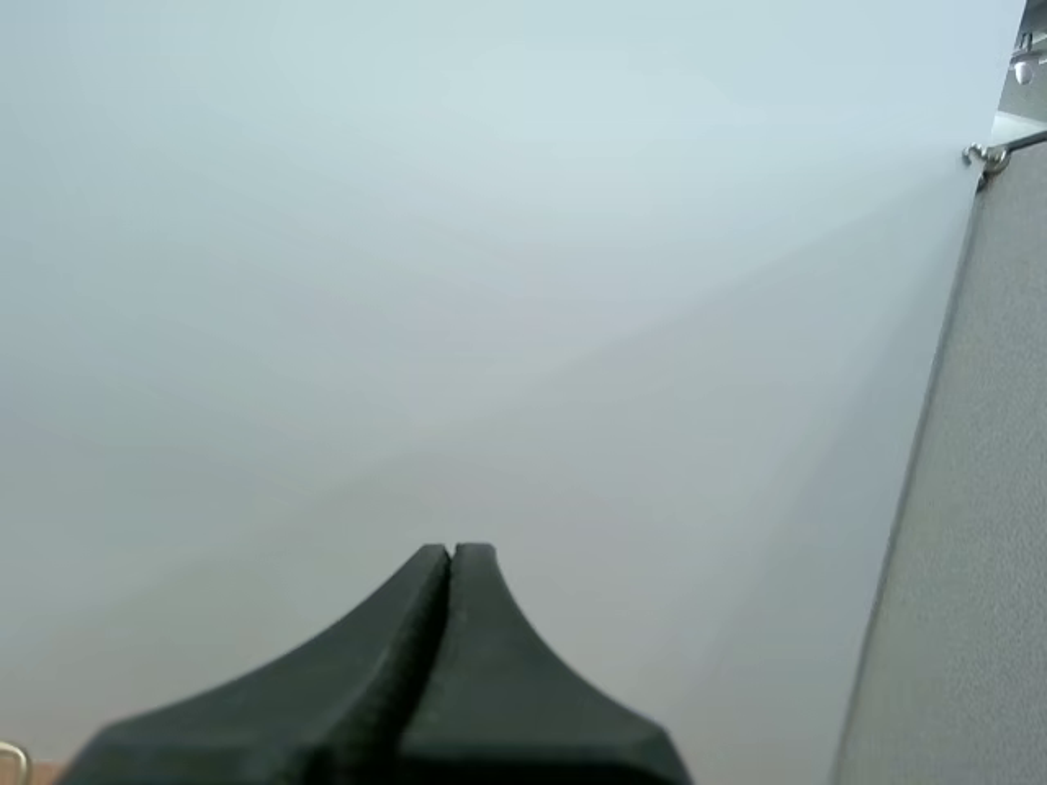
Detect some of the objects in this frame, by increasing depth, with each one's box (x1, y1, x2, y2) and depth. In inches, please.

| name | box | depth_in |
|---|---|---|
| gray partition panel | [836, 144, 1047, 785] | 19.2 |
| white board | [0, 0, 1021, 785] | 20.3 |
| metal hook | [962, 144, 1009, 191] | 20.7 |

